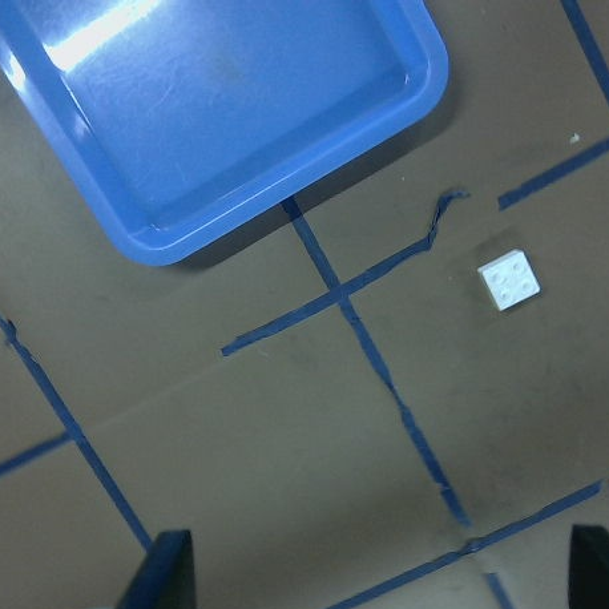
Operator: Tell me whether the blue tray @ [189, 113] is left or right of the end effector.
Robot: left
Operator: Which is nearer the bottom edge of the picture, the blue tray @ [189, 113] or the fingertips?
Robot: the fingertips
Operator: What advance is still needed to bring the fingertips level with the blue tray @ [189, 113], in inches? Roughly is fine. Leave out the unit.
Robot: 12
